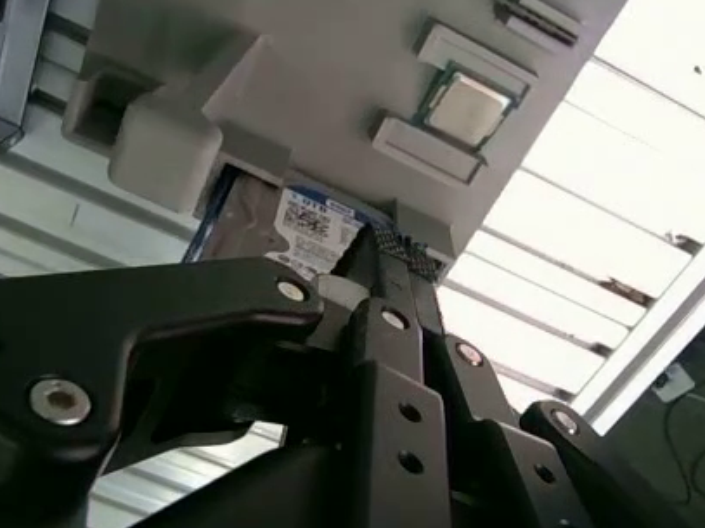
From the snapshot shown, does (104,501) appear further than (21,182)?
Yes

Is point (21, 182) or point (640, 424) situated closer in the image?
point (21, 182)

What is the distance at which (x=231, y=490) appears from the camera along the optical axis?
75 mm

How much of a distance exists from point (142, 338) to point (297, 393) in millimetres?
31

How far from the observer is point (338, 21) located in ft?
1.070

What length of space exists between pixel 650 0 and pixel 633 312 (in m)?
0.173

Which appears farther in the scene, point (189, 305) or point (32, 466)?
point (189, 305)

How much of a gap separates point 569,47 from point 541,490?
0.261 metres

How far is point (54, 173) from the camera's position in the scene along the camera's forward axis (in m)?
0.375

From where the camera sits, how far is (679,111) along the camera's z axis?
35.0 centimetres

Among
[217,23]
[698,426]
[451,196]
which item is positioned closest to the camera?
[217,23]

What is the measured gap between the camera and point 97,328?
8.3 centimetres

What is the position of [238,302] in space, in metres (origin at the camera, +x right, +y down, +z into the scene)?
(-0.017, 0.006, 0.102)

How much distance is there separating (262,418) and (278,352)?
0.012 meters

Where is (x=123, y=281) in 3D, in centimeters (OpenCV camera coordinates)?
(-3.1, 0.2, 9.3)

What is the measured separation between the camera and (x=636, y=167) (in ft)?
1.197

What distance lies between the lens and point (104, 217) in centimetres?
38.7

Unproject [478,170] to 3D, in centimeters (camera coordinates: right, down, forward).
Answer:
(6.3, -4.6, 34.7)

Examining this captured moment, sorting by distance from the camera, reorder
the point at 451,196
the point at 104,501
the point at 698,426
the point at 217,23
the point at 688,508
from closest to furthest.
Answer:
the point at 217,23 → the point at 451,196 → the point at 104,501 → the point at 698,426 → the point at 688,508

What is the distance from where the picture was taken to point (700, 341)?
135.1 cm

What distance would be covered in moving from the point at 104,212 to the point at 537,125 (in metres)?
0.237

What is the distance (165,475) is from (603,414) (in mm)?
306

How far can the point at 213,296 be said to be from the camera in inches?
3.93
